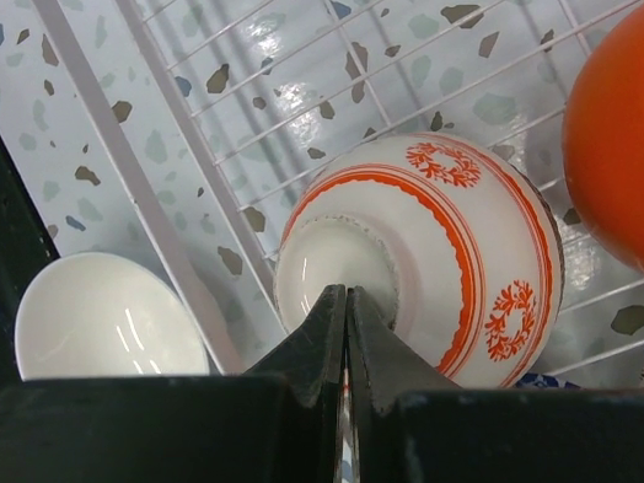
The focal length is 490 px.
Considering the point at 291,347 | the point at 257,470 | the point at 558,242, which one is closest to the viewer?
the point at 257,470

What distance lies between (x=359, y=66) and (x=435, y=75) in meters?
0.041

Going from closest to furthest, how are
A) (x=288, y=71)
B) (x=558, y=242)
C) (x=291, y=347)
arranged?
(x=291, y=347)
(x=558, y=242)
(x=288, y=71)

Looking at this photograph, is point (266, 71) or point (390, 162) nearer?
point (390, 162)

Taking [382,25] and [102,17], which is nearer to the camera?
[382,25]

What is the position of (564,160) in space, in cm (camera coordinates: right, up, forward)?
(9.4, 3.1, 18.1)

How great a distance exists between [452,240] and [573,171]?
0.221ft

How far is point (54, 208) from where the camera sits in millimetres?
330

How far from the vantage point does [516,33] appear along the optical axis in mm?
232

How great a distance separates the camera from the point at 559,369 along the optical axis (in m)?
0.252

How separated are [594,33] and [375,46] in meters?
0.107

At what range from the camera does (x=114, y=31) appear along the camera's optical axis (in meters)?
0.296

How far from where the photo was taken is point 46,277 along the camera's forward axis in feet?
0.850

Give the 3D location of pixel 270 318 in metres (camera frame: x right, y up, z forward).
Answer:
(-0.031, -0.047, 0.297)

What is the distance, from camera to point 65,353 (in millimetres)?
287

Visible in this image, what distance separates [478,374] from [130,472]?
0.135 meters

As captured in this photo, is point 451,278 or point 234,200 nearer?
point 451,278

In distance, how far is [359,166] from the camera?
0.535 feet

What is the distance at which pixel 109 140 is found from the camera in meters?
0.184

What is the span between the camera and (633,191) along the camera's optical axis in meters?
0.147

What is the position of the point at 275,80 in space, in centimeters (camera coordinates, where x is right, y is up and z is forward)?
(-2.6, 9.0, 27.2)

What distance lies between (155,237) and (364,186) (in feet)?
0.268

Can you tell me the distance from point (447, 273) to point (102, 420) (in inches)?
4.69
